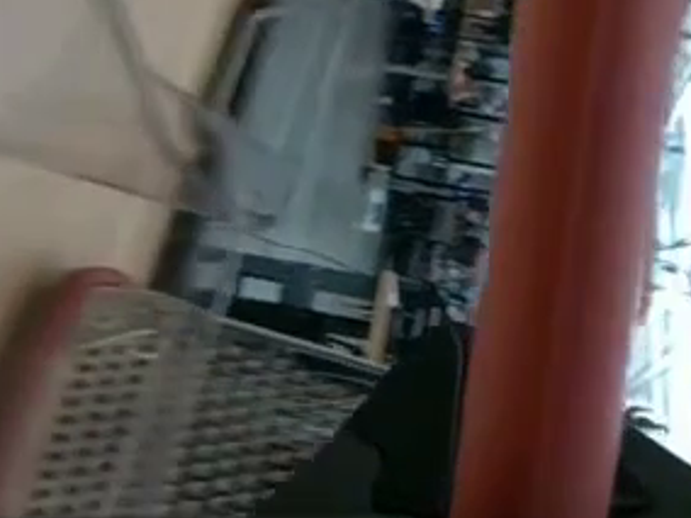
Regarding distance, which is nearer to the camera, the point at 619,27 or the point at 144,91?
the point at 619,27

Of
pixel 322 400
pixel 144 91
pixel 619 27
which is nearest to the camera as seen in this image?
pixel 619 27

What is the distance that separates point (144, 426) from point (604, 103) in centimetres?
27.8

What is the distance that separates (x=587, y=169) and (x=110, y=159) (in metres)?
0.335

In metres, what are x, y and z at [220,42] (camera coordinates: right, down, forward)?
(-0.077, -0.134, 0.478)

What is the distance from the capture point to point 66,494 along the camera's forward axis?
29.4 centimetres

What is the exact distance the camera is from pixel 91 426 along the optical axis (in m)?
0.303

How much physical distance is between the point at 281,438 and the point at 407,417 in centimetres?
23.7

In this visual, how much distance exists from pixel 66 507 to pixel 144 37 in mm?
210

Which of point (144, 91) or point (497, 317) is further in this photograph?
point (144, 91)

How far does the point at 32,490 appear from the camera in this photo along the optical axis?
294mm

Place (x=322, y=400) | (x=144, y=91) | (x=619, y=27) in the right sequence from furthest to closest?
(x=144, y=91) > (x=322, y=400) > (x=619, y=27)

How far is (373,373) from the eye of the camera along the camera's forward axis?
1.049 ft

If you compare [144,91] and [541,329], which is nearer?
[541,329]

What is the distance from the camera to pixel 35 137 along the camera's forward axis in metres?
0.294

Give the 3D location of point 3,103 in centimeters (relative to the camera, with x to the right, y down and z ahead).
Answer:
(-11.8, -5.4, 27.1)

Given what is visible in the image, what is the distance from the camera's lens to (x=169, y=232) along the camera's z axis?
1.505ft

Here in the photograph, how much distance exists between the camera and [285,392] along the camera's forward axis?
0.313 metres

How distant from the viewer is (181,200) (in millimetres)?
467

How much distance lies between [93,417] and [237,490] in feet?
0.203

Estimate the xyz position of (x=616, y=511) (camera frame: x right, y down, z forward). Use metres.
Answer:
(0.020, 0.019, 0.058)

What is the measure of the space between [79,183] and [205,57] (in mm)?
150

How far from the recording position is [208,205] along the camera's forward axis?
1.659 feet
